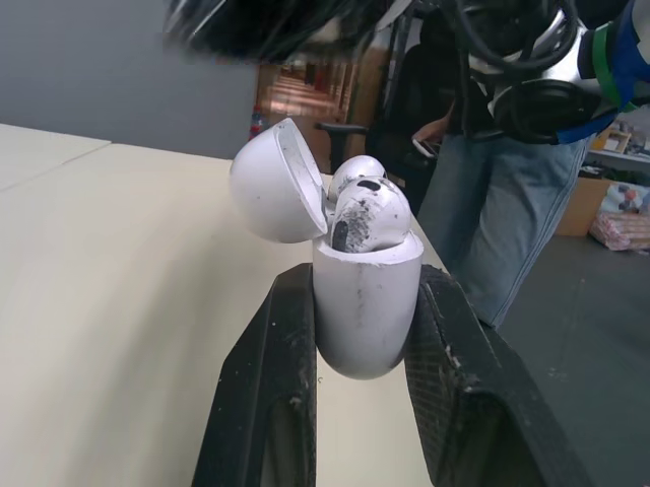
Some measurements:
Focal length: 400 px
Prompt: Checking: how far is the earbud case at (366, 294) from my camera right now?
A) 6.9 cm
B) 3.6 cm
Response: A

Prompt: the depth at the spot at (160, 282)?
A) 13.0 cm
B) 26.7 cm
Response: B

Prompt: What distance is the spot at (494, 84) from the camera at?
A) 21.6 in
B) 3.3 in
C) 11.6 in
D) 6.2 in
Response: C

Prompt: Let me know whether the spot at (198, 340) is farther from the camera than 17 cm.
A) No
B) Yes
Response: B

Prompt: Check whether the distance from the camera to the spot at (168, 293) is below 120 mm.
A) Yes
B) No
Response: B

